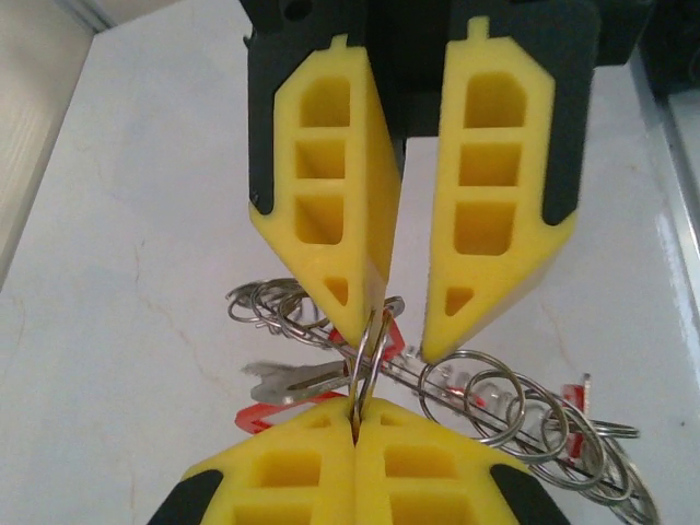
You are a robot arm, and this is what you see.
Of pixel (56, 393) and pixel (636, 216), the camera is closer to pixel (636, 216).
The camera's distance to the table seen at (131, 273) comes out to 451mm.
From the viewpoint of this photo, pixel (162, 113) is 539mm away.
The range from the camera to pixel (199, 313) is 397mm.
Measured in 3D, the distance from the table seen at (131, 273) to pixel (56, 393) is 138mm.
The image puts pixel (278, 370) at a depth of 334mm.
